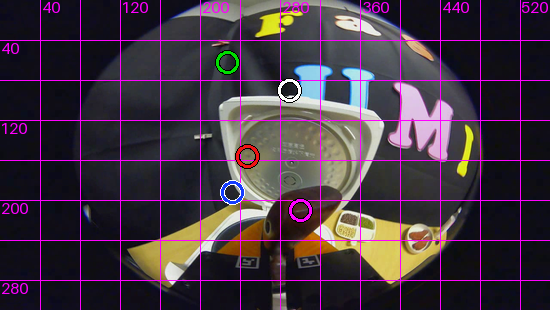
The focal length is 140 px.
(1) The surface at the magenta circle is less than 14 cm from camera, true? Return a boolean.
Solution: True
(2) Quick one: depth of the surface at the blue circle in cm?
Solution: 84.3 cm
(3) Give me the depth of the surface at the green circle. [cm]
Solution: 63.3 cm
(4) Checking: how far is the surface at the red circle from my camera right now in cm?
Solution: 23.0 cm
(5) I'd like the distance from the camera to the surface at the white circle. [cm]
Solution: 53.6 cm
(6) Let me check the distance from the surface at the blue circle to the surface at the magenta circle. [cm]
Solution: 86.3 cm
